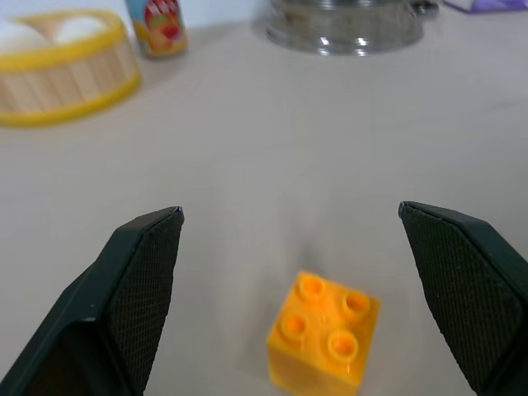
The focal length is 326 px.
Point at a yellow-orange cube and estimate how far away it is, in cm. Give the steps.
Position in the image: (324, 331)
Edge pixels: (275, 323), (367, 357)
Apparent size = sqrt((367 - 275)^2 + (357 - 323)^2) = 98 px
True size: about 3.3 cm
Distance from the camera = focal length * true size / apparent size = 326 * 3.3 / 98 = 11.0 cm
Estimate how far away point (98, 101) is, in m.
0.312
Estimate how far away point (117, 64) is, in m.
0.315
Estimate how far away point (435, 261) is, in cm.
8.2
